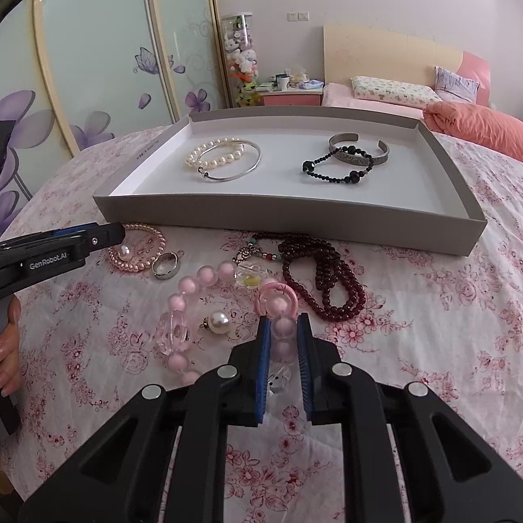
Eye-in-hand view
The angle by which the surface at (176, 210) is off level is 87°.
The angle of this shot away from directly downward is 40°.
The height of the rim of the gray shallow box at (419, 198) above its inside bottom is 0.033 metres.
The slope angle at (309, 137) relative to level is 3°.
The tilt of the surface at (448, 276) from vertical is 90°.
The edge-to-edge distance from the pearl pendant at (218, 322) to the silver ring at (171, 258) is 0.046 metres.
